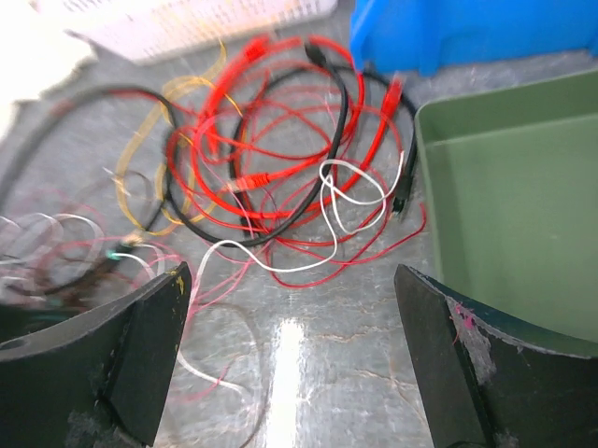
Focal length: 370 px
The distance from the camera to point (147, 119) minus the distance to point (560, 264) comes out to 18.1 cm.
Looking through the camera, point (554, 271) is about 26.5 cm away.
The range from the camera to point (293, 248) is 33.4 cm.
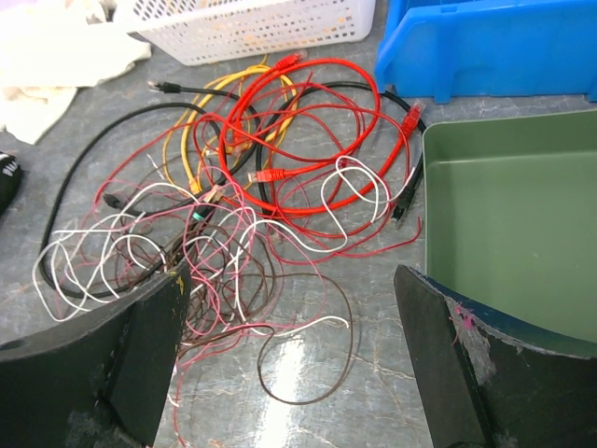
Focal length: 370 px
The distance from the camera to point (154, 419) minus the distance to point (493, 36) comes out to -18.8 cm.
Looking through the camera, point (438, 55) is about 33.0 cm away.
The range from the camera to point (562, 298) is 28.6 cm.
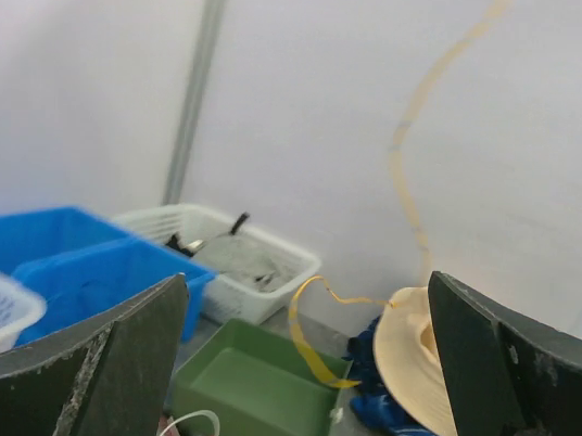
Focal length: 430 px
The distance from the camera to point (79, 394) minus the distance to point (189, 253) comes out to -81.6 cm.
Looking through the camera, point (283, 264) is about 88.5 cm away.
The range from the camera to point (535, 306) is 72.5 cm.
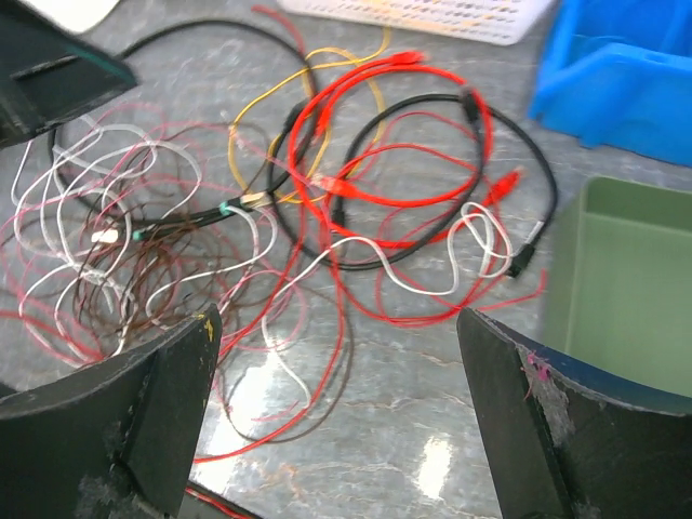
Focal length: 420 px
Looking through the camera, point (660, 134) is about 36.8 cm away.
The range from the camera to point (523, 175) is 40.4 cm.
